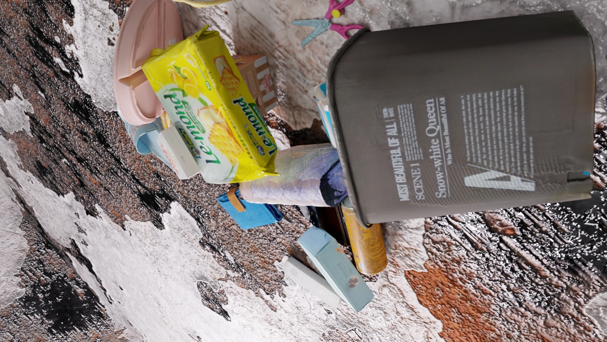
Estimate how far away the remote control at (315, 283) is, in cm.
97.1
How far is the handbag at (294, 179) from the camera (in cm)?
71.8
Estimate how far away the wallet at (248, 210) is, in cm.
93.8
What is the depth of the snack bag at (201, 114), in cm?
66.7
